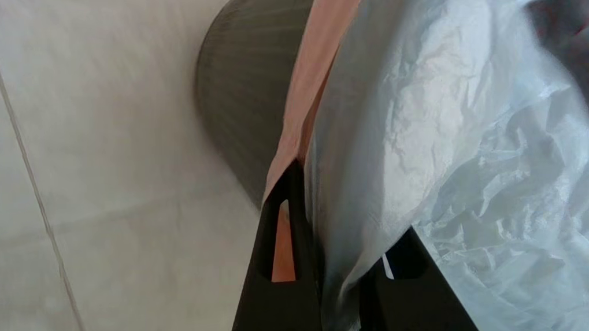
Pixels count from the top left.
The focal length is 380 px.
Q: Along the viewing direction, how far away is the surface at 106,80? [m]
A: 0.338 m.
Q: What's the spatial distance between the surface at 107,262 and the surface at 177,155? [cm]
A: approx 12.4 cm
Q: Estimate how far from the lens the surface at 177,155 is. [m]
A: Maybe 0.375 m.
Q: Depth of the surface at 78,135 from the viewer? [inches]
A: About 13.1 in from the camera.
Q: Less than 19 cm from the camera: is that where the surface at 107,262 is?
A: No.
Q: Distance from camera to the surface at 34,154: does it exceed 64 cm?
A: No.
